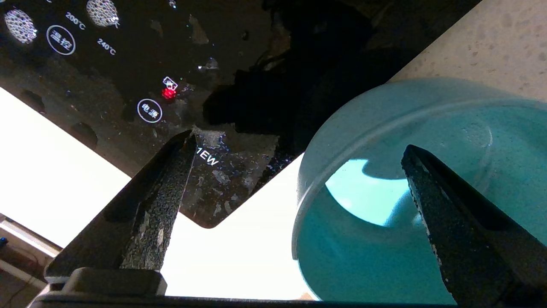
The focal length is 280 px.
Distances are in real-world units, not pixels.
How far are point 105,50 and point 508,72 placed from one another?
16.8 centimetres

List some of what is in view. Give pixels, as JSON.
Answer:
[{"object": "teal bowl", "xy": [385, 239]}]

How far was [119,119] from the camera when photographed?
134 millimetres

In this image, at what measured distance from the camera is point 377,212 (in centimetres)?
16.2

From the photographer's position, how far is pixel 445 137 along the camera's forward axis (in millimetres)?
134

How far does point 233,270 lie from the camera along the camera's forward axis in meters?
0.203

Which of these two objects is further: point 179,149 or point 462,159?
point 462,159

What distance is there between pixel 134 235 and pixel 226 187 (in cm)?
8.4

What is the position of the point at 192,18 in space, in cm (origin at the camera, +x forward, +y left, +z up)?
(10.9, 3.4, 5.5)

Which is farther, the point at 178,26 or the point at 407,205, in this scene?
the point at 407,205

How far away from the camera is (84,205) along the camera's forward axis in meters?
0.174

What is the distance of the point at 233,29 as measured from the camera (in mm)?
111

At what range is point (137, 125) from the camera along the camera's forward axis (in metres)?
0.135

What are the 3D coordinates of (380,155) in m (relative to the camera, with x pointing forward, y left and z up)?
(0.142, -0.052, 0.002)

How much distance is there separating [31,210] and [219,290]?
0.140 m

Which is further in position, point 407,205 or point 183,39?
point 407,205

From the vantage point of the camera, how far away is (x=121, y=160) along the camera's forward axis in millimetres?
146

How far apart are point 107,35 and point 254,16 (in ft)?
0.202
